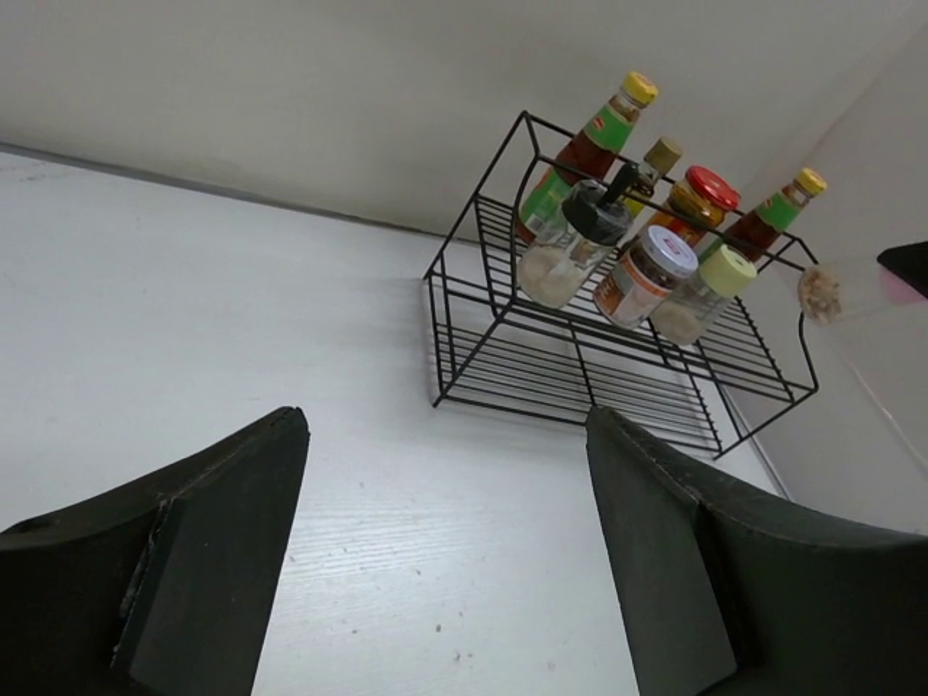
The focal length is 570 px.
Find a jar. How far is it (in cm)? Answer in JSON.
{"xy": [659, 260], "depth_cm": 53.0}
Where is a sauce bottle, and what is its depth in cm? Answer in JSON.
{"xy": [595, 148], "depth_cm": 52.7}
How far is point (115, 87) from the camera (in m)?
0.544
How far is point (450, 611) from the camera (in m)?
0.468
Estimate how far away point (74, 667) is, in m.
0.062
